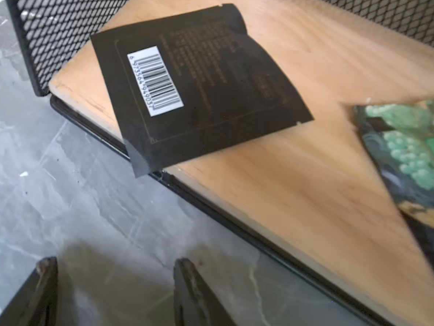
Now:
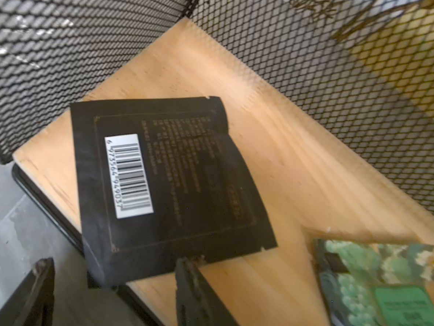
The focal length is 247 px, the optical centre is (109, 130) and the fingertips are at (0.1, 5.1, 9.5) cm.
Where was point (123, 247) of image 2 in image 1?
[161, 138]
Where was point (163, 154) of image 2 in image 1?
[184, 58]
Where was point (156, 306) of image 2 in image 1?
[202, 183]
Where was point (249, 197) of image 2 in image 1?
[277, 81]
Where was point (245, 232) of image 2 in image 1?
[277, 110]
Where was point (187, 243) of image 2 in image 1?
[221, 127]
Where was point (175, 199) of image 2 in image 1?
[203, 92]
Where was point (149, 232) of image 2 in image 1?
[183, 122]
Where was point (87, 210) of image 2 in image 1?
[123, 115]
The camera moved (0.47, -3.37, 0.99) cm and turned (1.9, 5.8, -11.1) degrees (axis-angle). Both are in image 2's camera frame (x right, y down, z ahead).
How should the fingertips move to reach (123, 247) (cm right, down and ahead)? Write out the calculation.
In image 1: (161, 138)
Lens distortion: small
With the camera's turn undone = (161, 138) rotated by (-1.9, -5.8, 11.1) degrees = (132, 153)
Parallax in y = 153 - 247 = -94 px
Pixels from centre = 153 - 130 = 23 px
Depth = (focal length × move down - pixels from centre × move ahead) / parallax = (247 × (-3.37) - 23 × 0.99) / (-94) = (-832.39 - 22.77) / (-94) = -855.16 / (-94) = 9.1 cm
Right of the camera ≈ 0.5 cm
Down from the camera ≈ 4.0 cm
Offset = (right, down, depth) - fingertips = (0.5, 4.0, 9.1) - (0.1, 5.1, 9.5) = (0.4, -1.1, -0.4) cm
Between the fingers? maybe
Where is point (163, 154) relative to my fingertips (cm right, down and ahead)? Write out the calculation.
In image 1: (184, 58)
Lens distortion: small, but non-square pixels can throw off triangulation
Depth ≈ 12.4 cm
Right of the camera = (x - centre x) × depth / focal length = (163 - 109) × 12.4 / 247 = 2.7 cm
Down from the camera = (y - centre y) × depth / focal length = (154 - 130) × 12.4 / 247 = 1.2 cm
Offset = (right, down, depth) - fingertips = (2.7, 1.2, 12.4) - (0.1, 5.1, 9.5) = (2.6, -3.9, 2.9) cm
Between the fingers? no
